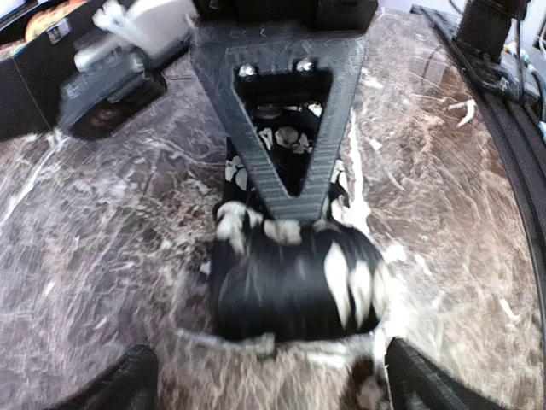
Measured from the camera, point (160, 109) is 7.9 in away.
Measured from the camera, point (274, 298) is 3.6 in away.
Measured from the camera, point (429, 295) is 4.5 in away.
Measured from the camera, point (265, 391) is 3.8 in away.
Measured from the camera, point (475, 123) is 7.4 in away.
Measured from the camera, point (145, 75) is 4.5 in away.
